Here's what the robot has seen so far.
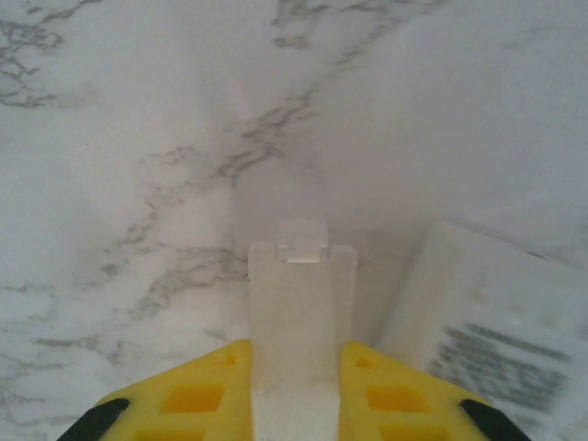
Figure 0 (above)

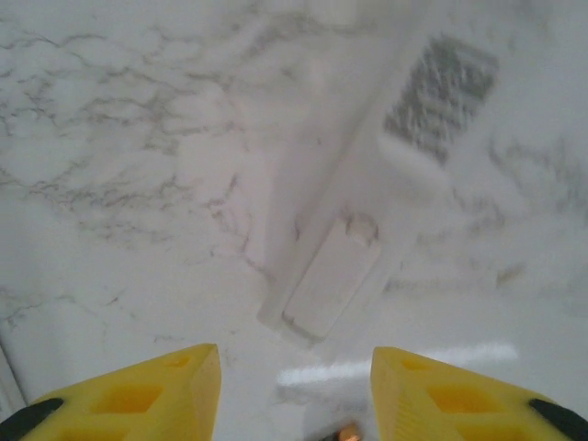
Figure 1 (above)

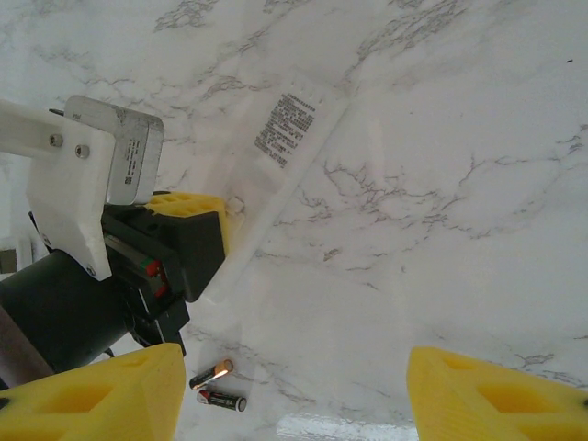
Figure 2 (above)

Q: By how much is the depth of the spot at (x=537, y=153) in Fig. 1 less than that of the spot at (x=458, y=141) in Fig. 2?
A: 5 cm
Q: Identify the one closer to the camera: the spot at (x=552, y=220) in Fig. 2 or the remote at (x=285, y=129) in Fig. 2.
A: the spot at (x=552, y=220) in Fig. 2
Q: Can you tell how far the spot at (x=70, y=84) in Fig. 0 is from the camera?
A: approximately 9 cm
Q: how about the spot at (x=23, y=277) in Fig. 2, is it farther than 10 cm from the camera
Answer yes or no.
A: yes
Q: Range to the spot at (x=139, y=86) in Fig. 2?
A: approximately 33 cm
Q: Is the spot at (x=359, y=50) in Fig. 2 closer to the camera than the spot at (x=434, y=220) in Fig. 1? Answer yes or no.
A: no
